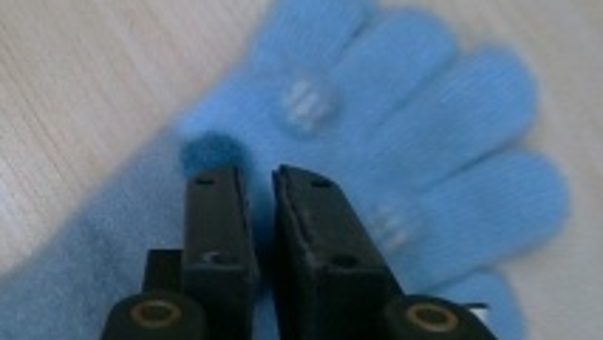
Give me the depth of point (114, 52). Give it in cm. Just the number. 14.0
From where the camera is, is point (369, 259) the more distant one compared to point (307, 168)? No.
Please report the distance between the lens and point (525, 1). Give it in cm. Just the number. 16.1
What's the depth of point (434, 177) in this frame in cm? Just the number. 12.2
